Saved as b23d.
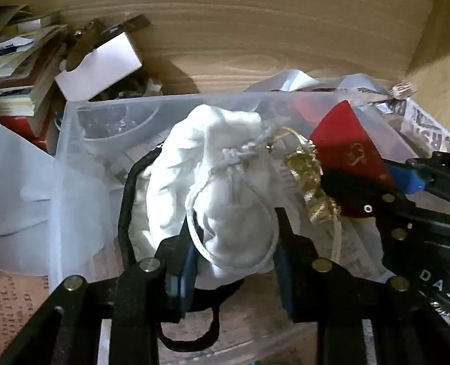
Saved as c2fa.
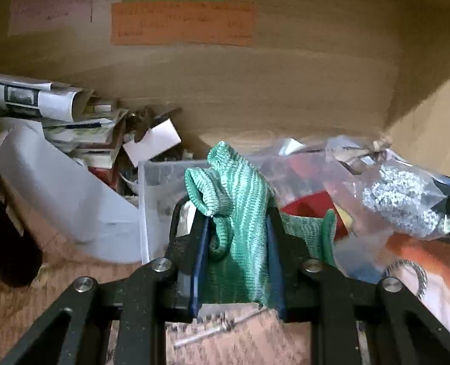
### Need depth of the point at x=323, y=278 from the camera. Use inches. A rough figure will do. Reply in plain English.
Around 3 inches.

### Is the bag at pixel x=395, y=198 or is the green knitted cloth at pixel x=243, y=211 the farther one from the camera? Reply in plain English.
That's the bag.

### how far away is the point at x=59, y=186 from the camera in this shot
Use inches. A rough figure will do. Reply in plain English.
10 inches from the camera.

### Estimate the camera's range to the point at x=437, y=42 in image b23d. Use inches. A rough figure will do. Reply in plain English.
10 inches.

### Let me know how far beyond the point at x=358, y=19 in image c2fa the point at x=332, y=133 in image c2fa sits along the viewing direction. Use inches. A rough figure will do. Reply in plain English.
5 inches farther.

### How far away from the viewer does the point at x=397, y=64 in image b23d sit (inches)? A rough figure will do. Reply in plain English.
Close to 13 inches.

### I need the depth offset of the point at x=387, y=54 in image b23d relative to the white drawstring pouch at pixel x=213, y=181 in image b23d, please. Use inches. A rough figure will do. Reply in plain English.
The point at x=387, y=54 in image b23d is 9 inches farther back.

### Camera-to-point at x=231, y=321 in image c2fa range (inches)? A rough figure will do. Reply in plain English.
The depth is 9 inches.

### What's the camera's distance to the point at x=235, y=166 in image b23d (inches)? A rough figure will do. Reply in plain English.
It's roughly 4 inches from the lens.

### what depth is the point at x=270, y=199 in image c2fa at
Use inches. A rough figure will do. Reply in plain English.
Somewhere near 5 inches.

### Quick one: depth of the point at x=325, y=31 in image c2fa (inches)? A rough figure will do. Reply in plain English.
Looks like 13 inches.

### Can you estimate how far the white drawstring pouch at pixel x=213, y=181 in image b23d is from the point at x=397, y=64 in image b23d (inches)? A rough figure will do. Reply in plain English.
roughly 17 inches

